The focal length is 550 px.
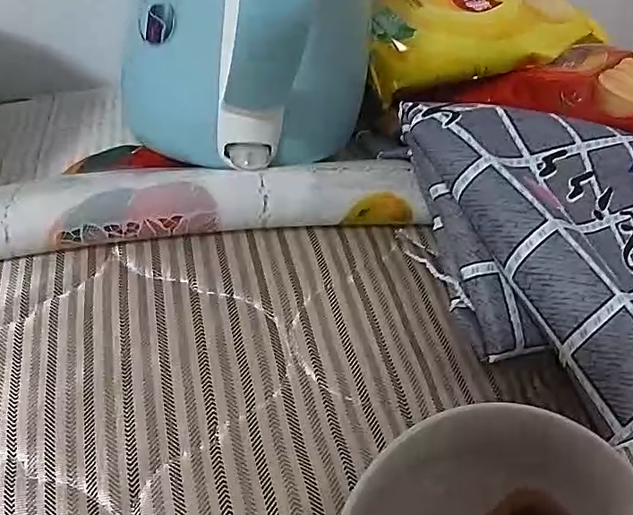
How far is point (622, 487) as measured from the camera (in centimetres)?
14.6

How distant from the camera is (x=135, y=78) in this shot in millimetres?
290

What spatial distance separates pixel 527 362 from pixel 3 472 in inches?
9.33

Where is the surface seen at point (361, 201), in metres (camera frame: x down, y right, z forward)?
(-0.029, 0.023, 0.279)

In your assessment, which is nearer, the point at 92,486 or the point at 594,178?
the point at 92,486

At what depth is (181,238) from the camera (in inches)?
10.60

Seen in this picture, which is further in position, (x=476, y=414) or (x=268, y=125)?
(x=268, y=125)

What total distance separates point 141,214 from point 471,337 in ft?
0.54

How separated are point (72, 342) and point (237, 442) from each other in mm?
84

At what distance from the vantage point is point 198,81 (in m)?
0.27

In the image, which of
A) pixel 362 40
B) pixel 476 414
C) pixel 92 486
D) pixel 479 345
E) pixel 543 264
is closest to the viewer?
pixel 476 414

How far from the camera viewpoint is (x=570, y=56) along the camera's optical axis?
13.22 inches

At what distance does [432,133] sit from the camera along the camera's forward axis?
10.31 inches

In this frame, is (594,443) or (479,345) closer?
(594,443)

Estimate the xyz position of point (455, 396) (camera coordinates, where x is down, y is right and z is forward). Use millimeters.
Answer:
(58, 61, 229)

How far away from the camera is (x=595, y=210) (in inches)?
10.85

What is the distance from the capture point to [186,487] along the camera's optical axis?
177 millimetres

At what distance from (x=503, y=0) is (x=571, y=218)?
0.19m

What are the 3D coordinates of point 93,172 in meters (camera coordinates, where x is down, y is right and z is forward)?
(-0.051, -0.116, 0.277)

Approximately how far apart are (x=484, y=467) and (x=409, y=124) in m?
0.17

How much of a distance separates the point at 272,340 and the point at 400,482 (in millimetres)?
105

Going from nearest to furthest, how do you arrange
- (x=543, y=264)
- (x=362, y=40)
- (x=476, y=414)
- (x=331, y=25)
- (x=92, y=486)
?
(x=476, y=414), (x=92, y=486), (x=543, y=264), (x=331, y=25), (x=362, y=40)

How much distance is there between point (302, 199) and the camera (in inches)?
10.65
